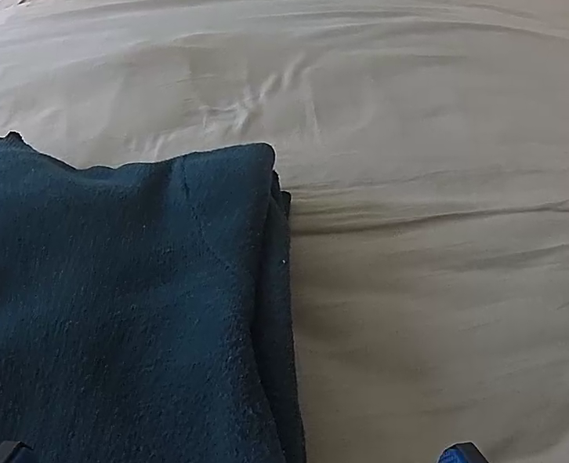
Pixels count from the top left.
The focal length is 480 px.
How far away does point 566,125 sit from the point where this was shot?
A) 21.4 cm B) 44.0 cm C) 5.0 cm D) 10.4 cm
B)
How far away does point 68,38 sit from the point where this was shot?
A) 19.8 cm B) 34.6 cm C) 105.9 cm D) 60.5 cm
D)
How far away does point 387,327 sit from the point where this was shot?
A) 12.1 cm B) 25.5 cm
B)
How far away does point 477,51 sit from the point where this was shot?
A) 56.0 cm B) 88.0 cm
A)
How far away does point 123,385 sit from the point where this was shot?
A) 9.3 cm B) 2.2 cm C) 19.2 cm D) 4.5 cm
C)
